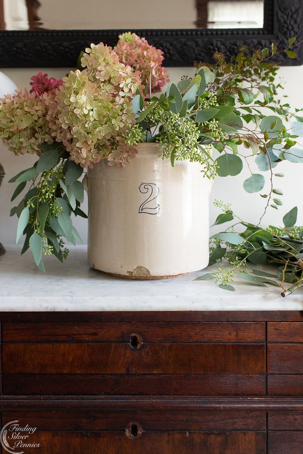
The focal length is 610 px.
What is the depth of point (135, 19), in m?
1.601
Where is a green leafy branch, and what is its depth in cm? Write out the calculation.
Pixel: (48, 204)
Edges: (42, 270), (56, 143)
Apparent size = √((56 − 42)² + (270 − 143)²) = 128 px
Real size ≈ 26.4 cm
Distance from the camera = focal length × real size / apparent size = 610 × 26.4 / 128 = 125.8 cm
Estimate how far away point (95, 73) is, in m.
1.180
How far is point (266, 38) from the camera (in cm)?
159.6
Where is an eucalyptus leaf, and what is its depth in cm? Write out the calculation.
Pixel: (22, 223)
Edges: (16, 244), (26, 206)
Apparent size = √((26 − 16)² + (244 − 206)²) = 39 px
Real size ≈ 7.8 cm
Distance from the camera = focal length × real size / apparent size = 610 × 7.8 / 39 = 122.0 cm
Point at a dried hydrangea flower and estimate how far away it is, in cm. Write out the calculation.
Pixel: (95, 108)
Edges: (85, 166), (106, 46)
Apparent size = √((106 − 85)² + (166 − 46)²) = 122 px
Real size ≈ 23.4 cm
Distance from the camera = focal length × real size / apparent size = 610 × 23.4 / 122 = 117.0 cm
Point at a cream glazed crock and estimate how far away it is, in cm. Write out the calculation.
Pixel: (148, 216)
Edges: (141, 144), (154, 278)
Apparent size = √((154 − 141)² + (278 − 144)²) = 135 px
Real size ≈ 27.5 cm
Distance from the camera = focal length × real size / apparent size = 610 × 27.5 / 135 = 124.3 cm
